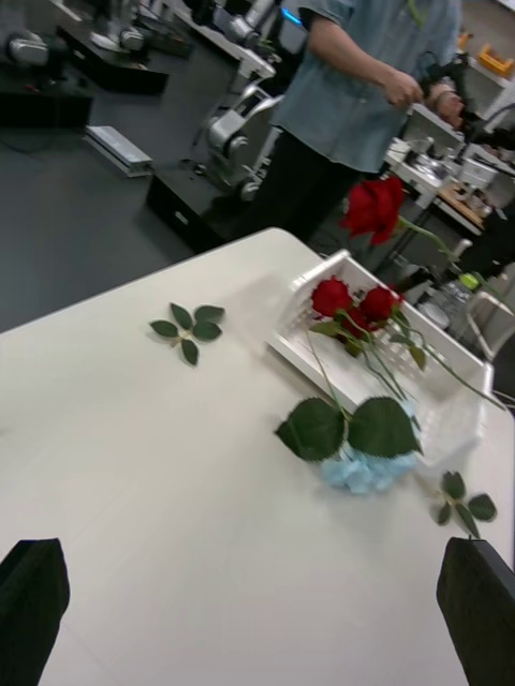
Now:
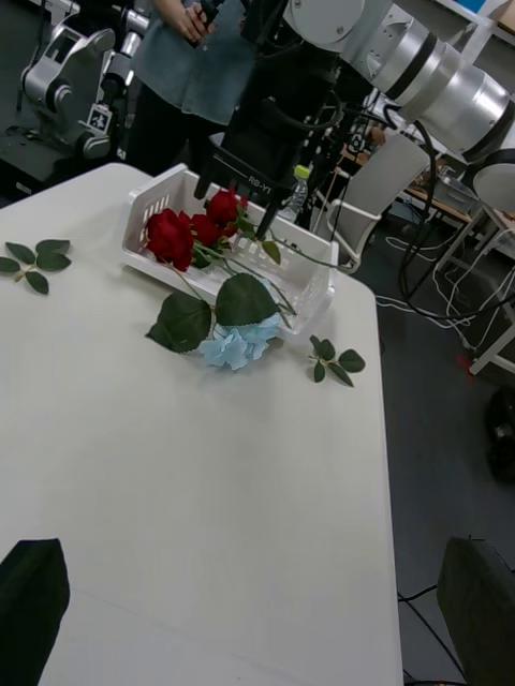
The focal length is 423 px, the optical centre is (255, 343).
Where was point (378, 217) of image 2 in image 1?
out of view
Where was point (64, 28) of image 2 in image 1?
[256, 89]
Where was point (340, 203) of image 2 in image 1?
[486, 296]
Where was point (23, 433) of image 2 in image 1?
[148, 520]
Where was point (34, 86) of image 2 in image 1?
[217, 135]
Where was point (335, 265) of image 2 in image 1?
[487, 395]
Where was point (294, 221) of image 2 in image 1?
[446, 327]
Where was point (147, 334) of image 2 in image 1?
[276, 431]
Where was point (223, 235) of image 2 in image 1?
[370, 328]
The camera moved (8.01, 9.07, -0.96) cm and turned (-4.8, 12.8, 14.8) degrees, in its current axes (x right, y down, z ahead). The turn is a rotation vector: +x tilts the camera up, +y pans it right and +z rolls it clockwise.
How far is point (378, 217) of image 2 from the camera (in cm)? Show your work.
Match in image 1: out of view, so can't triangulate
Estimated depth ≈ 180.8 cm
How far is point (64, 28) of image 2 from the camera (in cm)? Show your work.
Match in image 1: (256, 89)
Lens distortion: too large to triangulate
Estimated depth ≈ 176.3 cm
